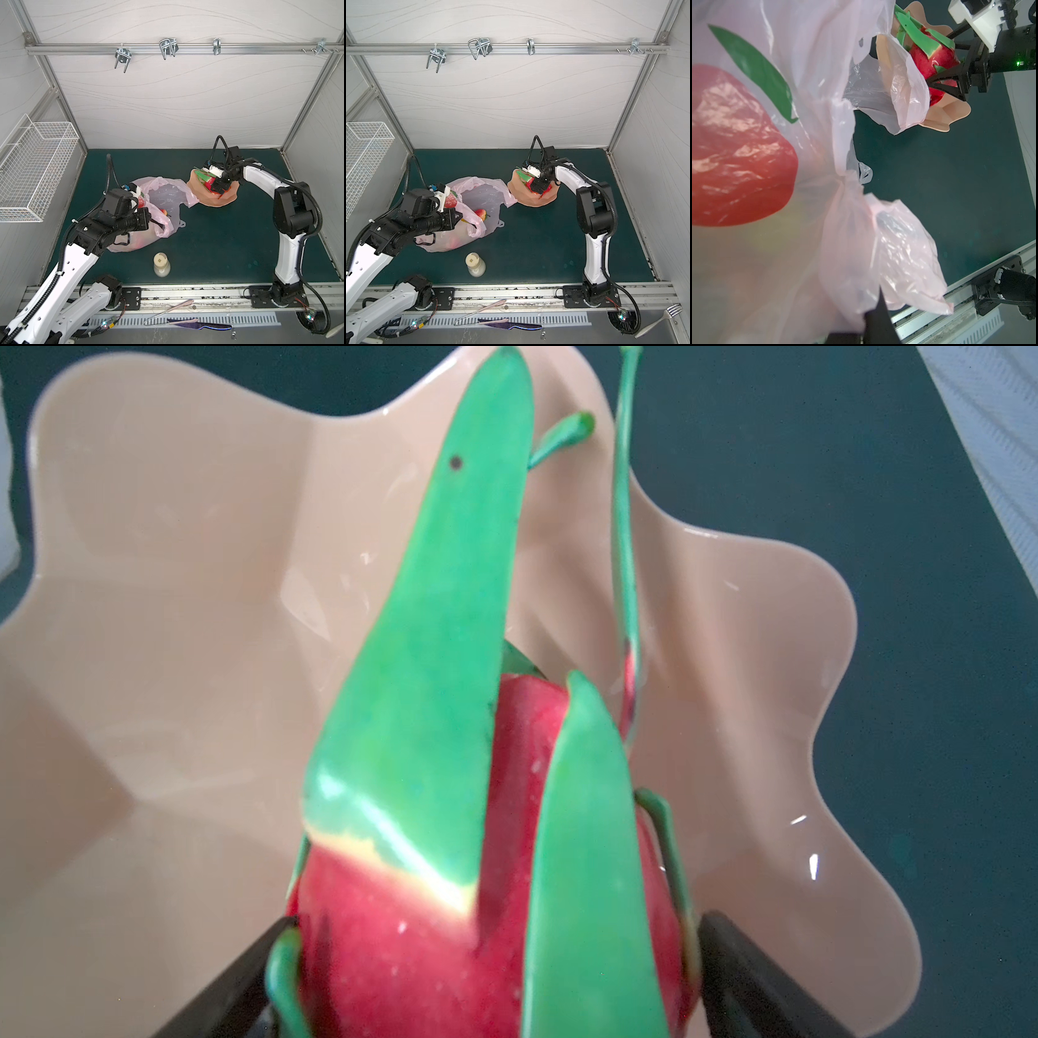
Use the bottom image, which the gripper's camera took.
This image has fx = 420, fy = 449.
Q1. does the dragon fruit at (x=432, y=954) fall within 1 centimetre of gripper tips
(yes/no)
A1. no

